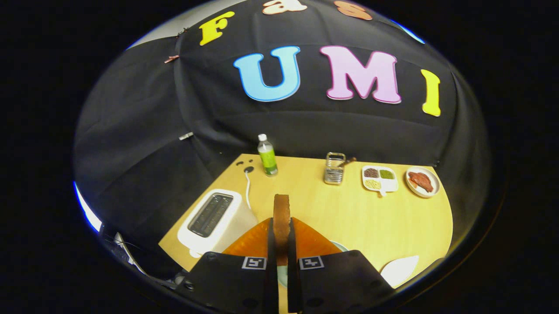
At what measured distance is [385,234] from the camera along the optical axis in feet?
0.942

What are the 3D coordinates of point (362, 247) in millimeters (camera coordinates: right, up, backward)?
(215, -268, -279)

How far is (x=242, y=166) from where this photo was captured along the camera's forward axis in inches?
29.14

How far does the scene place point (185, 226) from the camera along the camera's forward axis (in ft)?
0.783

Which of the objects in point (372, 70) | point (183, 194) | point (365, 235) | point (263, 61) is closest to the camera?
point (365, 235)

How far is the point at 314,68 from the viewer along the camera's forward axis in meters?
0.459

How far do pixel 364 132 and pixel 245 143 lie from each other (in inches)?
26.23

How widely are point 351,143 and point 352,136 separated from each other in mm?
41

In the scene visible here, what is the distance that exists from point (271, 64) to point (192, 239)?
755 mm

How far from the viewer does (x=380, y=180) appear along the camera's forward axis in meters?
0.464

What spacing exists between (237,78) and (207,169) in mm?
803

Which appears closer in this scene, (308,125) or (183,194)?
(308,125)

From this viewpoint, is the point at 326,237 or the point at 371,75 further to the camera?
the point at 371,75

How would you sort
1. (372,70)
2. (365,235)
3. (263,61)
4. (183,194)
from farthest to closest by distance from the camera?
(183,194)
(263,61)
(372,70)
(365,235)

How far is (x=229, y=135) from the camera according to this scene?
84.6 centimetres

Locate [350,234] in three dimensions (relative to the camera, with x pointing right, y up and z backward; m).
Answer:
(0.192, -0.237, -0.328)

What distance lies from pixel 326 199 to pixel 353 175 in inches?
7.21

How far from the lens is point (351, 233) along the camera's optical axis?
330mm

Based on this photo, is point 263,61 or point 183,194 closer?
point 263,61

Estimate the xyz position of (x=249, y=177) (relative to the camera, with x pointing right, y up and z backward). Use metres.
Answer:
(-0.160, -0.077, -0.646)

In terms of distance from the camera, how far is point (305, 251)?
0.269 ft

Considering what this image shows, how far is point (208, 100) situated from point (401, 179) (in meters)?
1.111

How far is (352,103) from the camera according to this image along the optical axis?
20.01 inches
